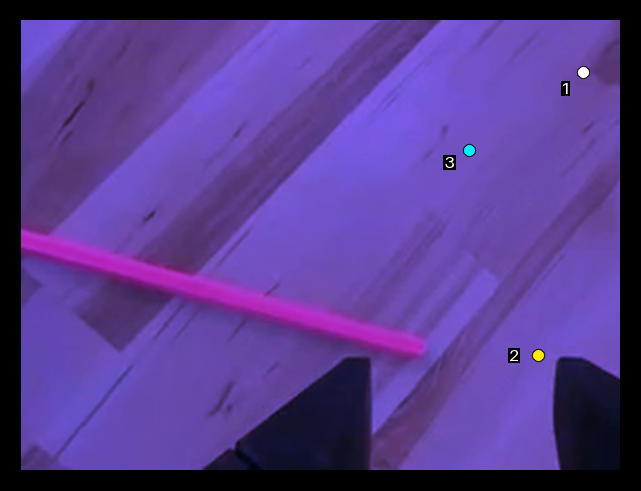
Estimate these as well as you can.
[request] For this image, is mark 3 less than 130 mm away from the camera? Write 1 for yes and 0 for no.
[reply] 0
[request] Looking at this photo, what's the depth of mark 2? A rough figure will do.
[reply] 282 mm
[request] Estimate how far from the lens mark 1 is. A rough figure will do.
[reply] 293 mm
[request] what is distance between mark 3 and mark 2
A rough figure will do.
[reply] 87 mm
